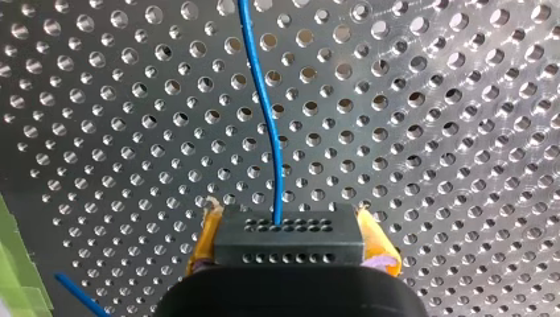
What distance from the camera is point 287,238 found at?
0.108 m

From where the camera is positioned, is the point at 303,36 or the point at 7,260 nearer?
the point at 303,36

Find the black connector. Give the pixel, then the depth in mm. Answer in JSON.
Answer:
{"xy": [291, 245], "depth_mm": 105}

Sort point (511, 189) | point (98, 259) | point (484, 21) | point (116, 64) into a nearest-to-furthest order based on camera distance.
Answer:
point (484, 21) < point (116, 64) < point (511, 189) < point (98, 259)

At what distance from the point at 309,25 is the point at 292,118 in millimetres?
53

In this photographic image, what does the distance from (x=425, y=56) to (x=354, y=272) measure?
0.170 m

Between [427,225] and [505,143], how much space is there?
0.072 metres

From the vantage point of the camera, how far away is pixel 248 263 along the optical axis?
10.7 centimetres

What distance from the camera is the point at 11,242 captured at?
304mm

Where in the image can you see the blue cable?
(267, 112)

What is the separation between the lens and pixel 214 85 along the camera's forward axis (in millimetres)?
233

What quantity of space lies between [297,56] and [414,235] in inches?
5.81

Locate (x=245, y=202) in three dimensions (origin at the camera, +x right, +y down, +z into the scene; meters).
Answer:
(-0.025, 0.023, 0.271)

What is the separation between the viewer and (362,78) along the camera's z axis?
0.737 ft

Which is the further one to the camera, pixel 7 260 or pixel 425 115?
pixel 7 260

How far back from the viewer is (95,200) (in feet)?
0.914

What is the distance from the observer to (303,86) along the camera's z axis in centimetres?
22.9

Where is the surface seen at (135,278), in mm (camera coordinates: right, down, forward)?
(-114, 85, 312)

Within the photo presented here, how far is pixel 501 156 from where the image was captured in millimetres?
241
